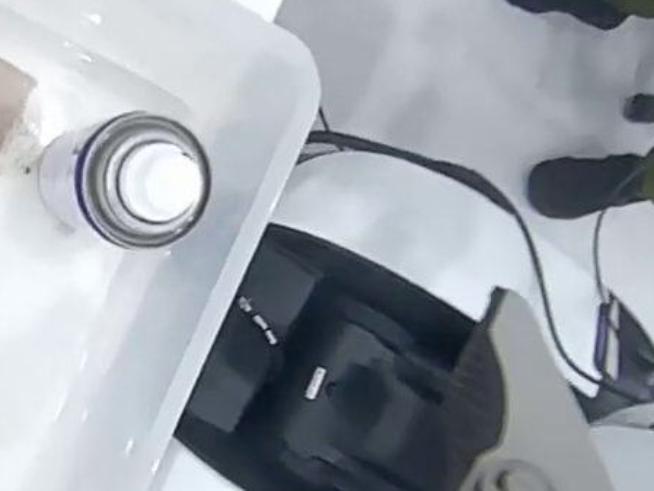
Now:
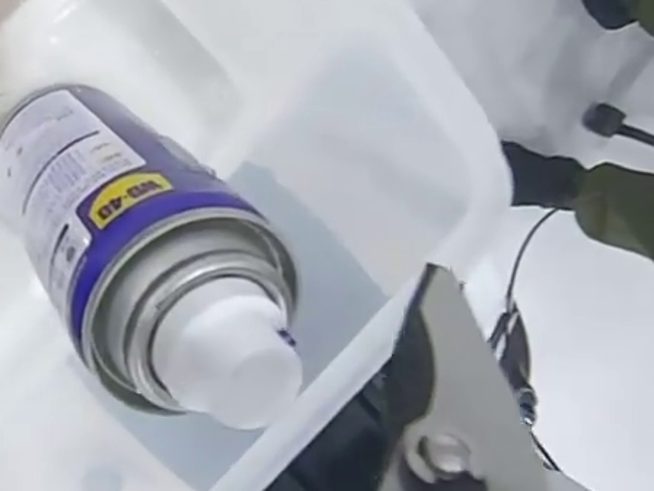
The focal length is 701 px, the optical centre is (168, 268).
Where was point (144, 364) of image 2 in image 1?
[119, 203]
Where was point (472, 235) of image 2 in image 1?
[307, 97]
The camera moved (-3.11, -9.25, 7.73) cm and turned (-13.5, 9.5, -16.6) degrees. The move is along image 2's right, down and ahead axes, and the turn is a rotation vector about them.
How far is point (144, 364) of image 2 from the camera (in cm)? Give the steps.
In image 1: (119, 203)
Lens distortion: small
Without the rotation = (119, 203) rotated by (13.5, -9.5, 16.6) degrees = (43, -3)
Parallax in y = -3 - 364 = -367 px
Pixels from centre = -3 - 268 = -271 px
Depth = (focal length * move down - pixels from centre * move ahead) / parallax = (701 * (-9.25) - (-271) * 7.73) / (-367) = (-6484.25 - (-2094.83)) / (-367) = -4389.42 / (-367) = 12.0 cm
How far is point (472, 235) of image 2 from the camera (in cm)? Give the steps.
In image 1: (307, 97)
Lens distortion: small
Without the rotation = (307, 97) rotated by (13.5, -9.5, 16.6) degrees = (267, -49)
Parallax in y = -49 - 235 = -284 px
Pixels from centre = -49 - 268 = -317 px
Depth = (focal length * move down - pixels from centre * move ahead) / parallax = (701 * (-9.25) - (-317) * 7.73) / (-284) = (-6484.25 - (-2450.41)) / (-284) = -4033.84 / (-284) = 14.2 cm
